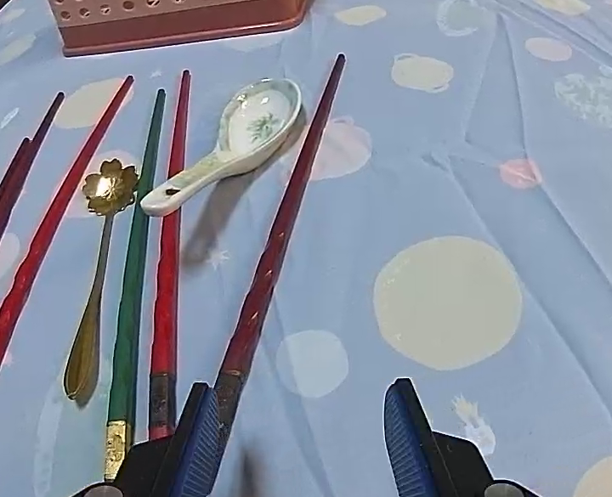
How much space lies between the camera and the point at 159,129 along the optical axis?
0.868ft

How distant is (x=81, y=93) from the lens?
1.016 ft

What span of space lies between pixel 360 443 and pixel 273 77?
209 mm

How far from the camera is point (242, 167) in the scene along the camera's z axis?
0.225 m

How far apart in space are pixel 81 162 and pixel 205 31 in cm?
13.7

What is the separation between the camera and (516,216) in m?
0.198

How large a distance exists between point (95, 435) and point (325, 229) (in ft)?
0.372

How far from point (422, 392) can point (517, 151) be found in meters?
0.126

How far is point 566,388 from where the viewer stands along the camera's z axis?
14.8cm

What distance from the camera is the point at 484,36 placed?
29.7cm

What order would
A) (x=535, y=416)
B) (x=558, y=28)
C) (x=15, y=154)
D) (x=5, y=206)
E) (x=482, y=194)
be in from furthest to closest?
(x=558, y=28) > (x=15, y=154) > (x=5, y=206) > (x=482, y=194) > (x=535, y=416)

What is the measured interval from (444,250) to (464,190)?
0.034 meters

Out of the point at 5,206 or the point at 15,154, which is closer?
the point at 5,206

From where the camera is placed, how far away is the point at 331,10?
13.36 inches

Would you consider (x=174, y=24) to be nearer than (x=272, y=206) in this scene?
No

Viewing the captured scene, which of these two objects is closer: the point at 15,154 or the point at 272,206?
the point at 272,206

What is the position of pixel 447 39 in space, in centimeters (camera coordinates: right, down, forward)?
(8.6, -12.8, 29.7)

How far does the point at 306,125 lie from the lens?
0.821 ft

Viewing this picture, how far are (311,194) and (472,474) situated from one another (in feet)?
0.494

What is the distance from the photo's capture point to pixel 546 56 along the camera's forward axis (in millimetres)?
277

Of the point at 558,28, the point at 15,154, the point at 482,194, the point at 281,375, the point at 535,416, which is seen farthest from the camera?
the point at 558,28

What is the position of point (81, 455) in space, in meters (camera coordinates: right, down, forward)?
(-0.073, 0.067, 0.151)

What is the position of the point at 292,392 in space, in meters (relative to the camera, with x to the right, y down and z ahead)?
(-0.004, 0.045, 0.160)
